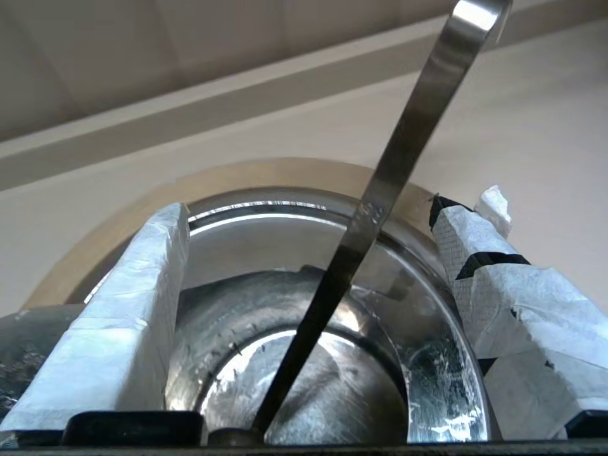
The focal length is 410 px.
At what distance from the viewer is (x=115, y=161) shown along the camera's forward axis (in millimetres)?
279

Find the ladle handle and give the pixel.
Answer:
(396, 158)

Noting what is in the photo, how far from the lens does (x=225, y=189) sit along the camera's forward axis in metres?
0.26

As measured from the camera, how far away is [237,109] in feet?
0.93

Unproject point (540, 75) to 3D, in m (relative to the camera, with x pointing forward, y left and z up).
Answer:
(0.298, -0.167, 0.108)

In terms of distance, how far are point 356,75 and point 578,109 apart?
0.484 feet

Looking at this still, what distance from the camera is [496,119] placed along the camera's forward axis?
11.07 inches

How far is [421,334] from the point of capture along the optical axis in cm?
19.8

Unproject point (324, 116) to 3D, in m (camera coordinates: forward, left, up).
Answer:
(0.292, -0.014, 0.079)

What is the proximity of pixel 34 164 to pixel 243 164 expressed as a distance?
0.469 feet

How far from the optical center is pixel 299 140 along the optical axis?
0.28m

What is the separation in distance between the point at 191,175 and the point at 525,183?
0.21m

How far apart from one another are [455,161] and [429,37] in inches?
3.84

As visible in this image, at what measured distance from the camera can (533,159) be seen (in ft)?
0.86

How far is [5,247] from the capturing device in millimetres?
257
